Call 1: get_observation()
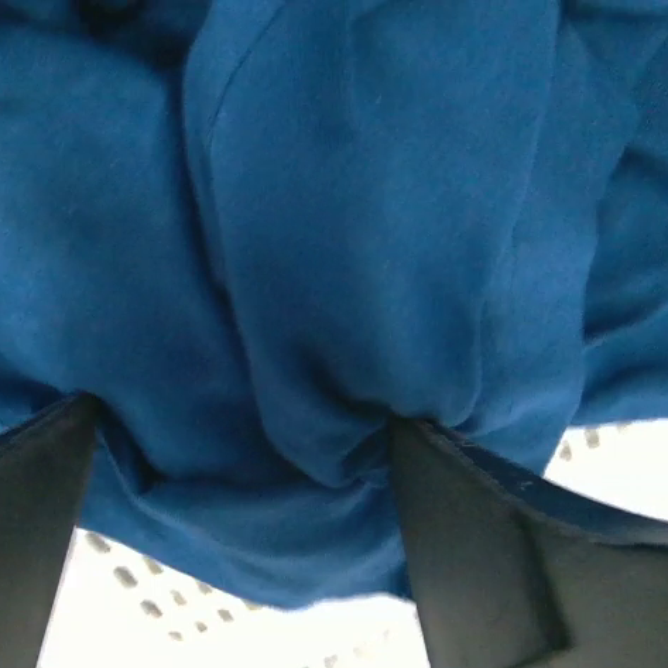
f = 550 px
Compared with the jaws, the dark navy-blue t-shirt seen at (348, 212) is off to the right.
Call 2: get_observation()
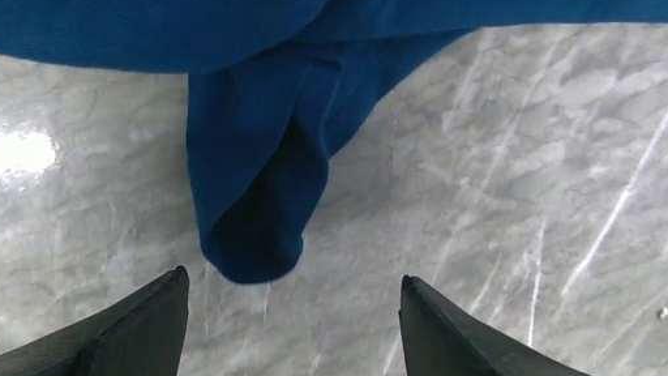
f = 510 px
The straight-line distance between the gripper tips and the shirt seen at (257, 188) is 38 mm.
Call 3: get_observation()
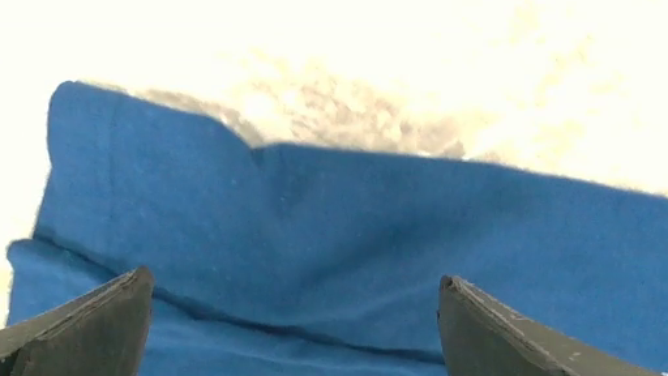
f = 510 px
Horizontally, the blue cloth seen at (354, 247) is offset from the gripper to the right.
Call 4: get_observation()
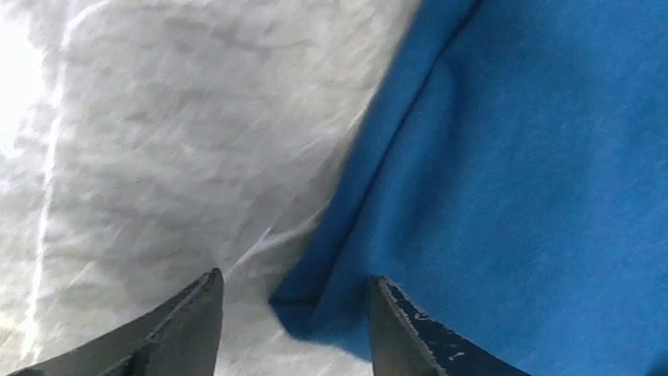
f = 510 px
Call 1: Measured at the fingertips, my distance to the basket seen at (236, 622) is 88 mm.
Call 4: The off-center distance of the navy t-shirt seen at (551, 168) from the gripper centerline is 77 mm right.
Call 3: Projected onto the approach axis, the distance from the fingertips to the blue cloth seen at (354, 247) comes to 69 mm.
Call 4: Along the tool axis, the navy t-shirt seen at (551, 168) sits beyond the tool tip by 30 mm.
